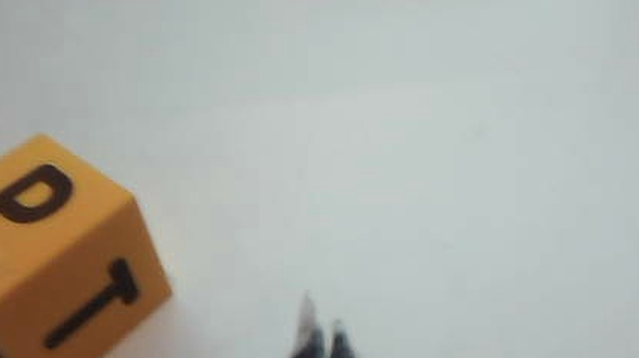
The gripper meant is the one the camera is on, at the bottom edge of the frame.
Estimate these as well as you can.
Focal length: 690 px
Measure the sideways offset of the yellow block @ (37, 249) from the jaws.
left: 3.6 inches
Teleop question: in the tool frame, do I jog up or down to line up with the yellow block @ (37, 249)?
down
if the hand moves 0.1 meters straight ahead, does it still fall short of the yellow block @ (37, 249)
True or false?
false
